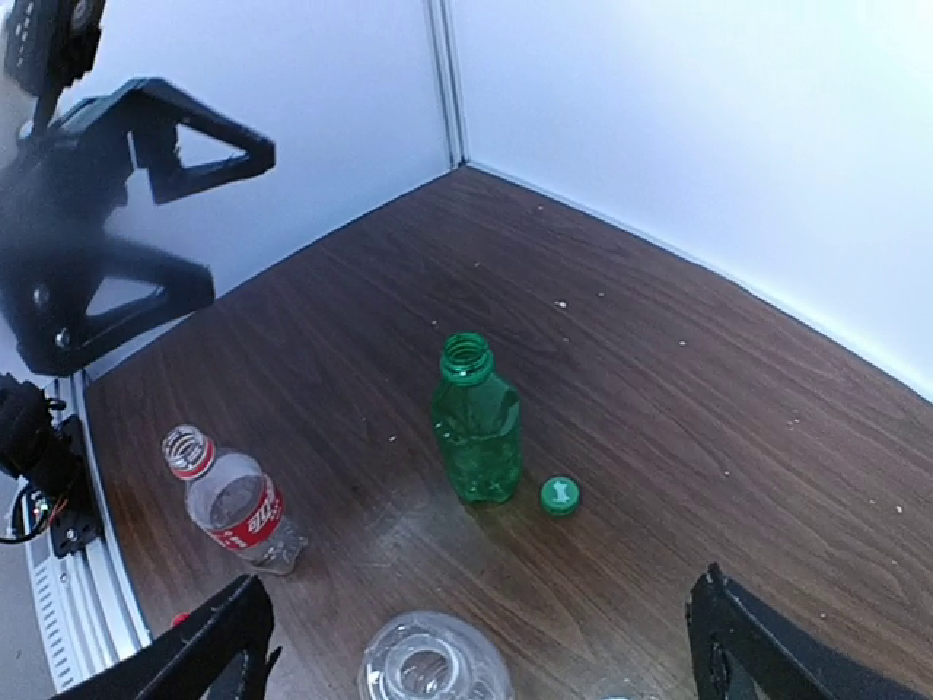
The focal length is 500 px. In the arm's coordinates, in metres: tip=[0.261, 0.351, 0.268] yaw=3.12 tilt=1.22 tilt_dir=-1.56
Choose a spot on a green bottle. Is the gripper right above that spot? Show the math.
Green bottle: at (474, 407)
Going straight down, the gripper lands at: (510, 683)
Gap right in the picture ≈ -0.016 m
Gap up in the picture ≈ 0.163 m
Picture right, in the arm's axes = (cos(yaw), sin(yaw)) = (cos(3.12), sin(3.12)) = (-1.000, 0.022)
Picture up, in the arm's axes = (-sin(yaw), cos(yaw)) = (-0.022, -1.000)
Move = gap right × picture right + gap up × picture up = -0.016 × (-1.000, 0.022) + 0.163 × (-0.022, -1.000) = (0.012, -0.163) m
New position = tip + move = (0.261, 0.351) + (0.012, -0.163) = (0.273, 0.188) m
Length of the move = √(0.012² + (-0.163)²) = 0.163 m
Lined up (within 0.02 m)? 0.163 ≥ 0.02, so no
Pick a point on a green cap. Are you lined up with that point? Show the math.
Green cap: at (559, 492)
Going straight down, the gripper lands at: (510, 683)
Gap right in the picture ≈ 0.038 m
Gap up in the picture ≈ 0.162 m
Picture right, in the arm's axes = (cos(yaw), sin(yaw)) = (cos(3.12), sin(3.12)) = (-1.000, 0.022)
Picture up, in the arm's axes = (-sin(yaw), cos(yaw)) = (-0.022, -1.000)
Move = gap right × picture right + gap up × picture up = 0.038 × (-1.000, 0.022) + 0.162 × (-0.022, -1.000) = (-0.042, -0.161) m
New position = tip + move = (0.261, 0.351) + (-0.042, -0.161) = (0.219, 0.190) m
Length of the move = √((-0.042)² + (-0.161)²) = 0.166 m
Lined up (within 0.02 m)? 0.166 ≥ 0.02, so no
